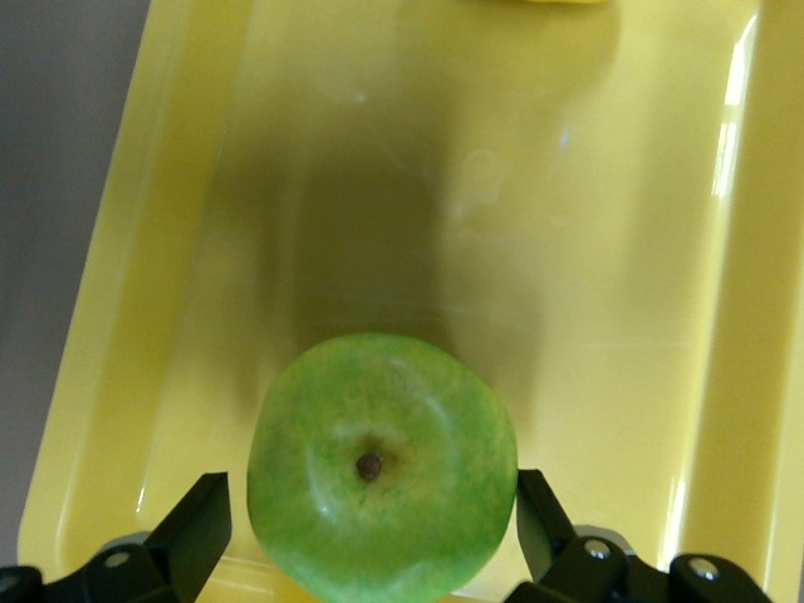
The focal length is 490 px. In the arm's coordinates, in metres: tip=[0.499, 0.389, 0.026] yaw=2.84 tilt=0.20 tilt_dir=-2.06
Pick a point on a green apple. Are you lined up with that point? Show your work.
Green apple: at (383, 469)
Going straight down, the gripper lands at: (373, 480)
Offset right in the image ≈ 0.003 m
Offset up in the image ≈ 0.013 m
Image right, in the arm's axes = (cos(yaw), sin(yaw)) = (cos(2.84), sin(2.84)) = (-0.955, 0.297)
Image up, in the arm's axes = (-sin(yaw), cos(yaw)) = (-0.297, -0.955)
Move = offset right * image right + offset up * image up = 0.003 * (-0.955, 0.297) + 0.013 * (-0.297, -0.955) = (-0.007, -0.012) m
Goal = tip + move = (0.499, 0.389) + (-0.007, -0.012) = (0.492, 0.377) m
Length of the move = sqrt((-0.007)^2 + (-0.012)^2) = 0.014 m
Lined up (within 0.02 m)? 0.014 < 0.02, so yes
